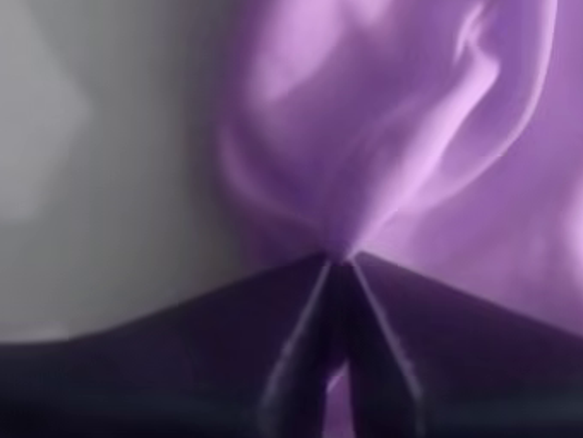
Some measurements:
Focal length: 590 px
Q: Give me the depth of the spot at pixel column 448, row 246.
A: ~5 inches
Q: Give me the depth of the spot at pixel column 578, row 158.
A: ~4 inches
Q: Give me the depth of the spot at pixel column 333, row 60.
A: ~4 inches
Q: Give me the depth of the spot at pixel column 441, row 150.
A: ~4 inches
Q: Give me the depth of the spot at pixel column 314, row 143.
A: ~4 inches
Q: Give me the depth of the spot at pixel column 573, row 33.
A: ~5 inches
